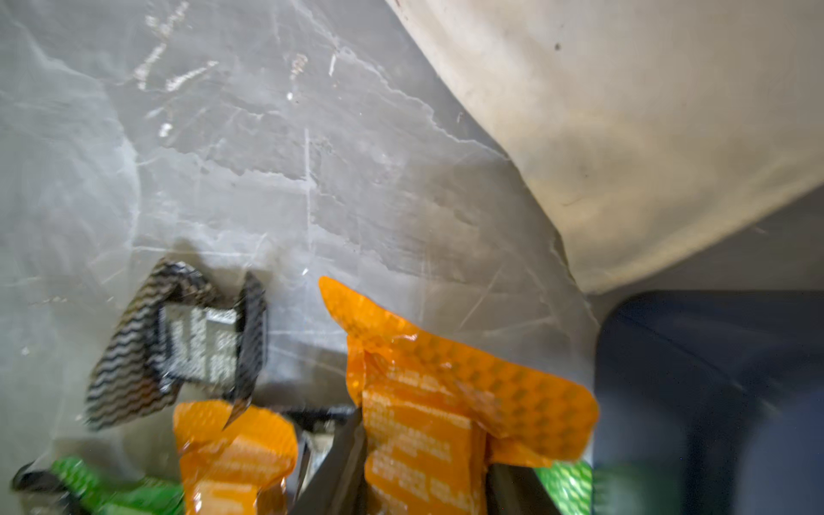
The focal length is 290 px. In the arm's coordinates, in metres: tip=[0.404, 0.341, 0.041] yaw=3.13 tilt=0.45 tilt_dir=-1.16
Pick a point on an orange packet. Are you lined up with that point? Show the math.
Orange packet: at (445, 402)
Where the gripper would land: (419, 423)
Offset right in the picture ~ 0.012 m
Offset up in the picture ~ 0.022 m
Picture right, in the arm's axes = (cos(yaw), sin(yaw)) = (cos(3.13), sin(3.13)) = (-1.000, 0.012)
Picture up, in the arm's axes = (-sin(yaw), cos(yaw)) = (-0.012, -1.000)
Move = offset right * picture right + offset up * picture up = 0.012 * (-1.000, 0.012) + 0.022 * (-0.012, -1.000) = (-0.012, -0.022) m
Target = tip + move = (0.404, 0.341) + (-0.012, -0.022) = (0.392, 0.319) m
Distance to move = sqrt((-0.012)**2 + (-0.022)**2) = 0.025 m
Lined up (within 0.02 m)? 0.025 >= 0.02, so no
